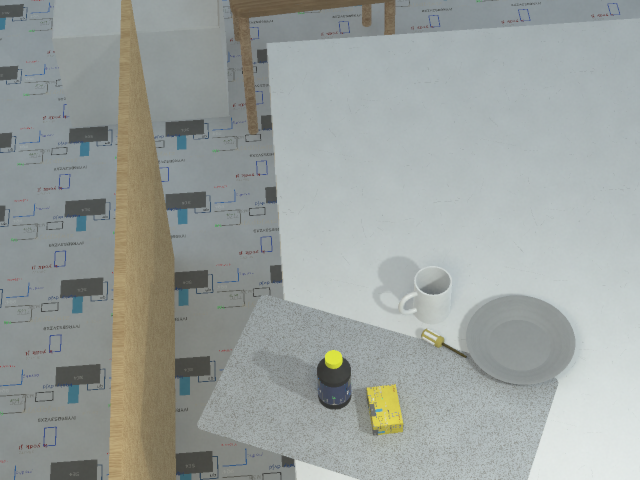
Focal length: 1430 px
Check whether the distance from the camera to the plate near [520, 339] is below 2m. Answer yes or no.

No.

farther from camera: point [80, 117] or the bottle near [334, 381]?

Point [80, 117].

Looking at this photo, what's the depth of the screwdriver near [437, 340]? Roughly is fine.

~2.6m.

distance the bottle near [334, 381] and the plate near [520, 339]
Roughly is fine.

~0.4m.

